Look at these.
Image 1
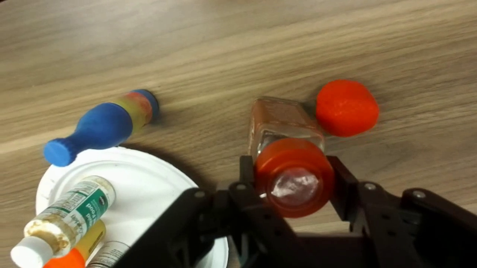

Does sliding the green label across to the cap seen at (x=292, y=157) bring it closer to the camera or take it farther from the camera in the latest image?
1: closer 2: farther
1
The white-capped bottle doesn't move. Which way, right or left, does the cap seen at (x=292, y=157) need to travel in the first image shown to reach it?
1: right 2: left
2
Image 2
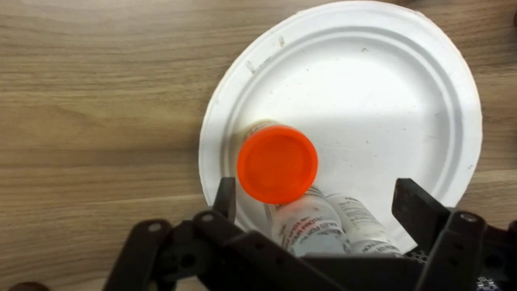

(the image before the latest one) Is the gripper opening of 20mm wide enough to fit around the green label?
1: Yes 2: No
2
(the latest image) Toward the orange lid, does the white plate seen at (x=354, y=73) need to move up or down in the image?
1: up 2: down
2
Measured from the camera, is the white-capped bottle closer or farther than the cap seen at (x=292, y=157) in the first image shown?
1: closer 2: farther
2
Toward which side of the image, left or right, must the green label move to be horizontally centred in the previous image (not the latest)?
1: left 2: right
2
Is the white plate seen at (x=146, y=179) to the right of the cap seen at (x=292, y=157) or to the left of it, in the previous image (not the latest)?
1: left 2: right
1
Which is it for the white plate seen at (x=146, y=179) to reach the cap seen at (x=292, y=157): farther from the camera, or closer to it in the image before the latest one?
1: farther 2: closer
2
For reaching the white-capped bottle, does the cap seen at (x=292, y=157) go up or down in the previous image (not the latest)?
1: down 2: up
1
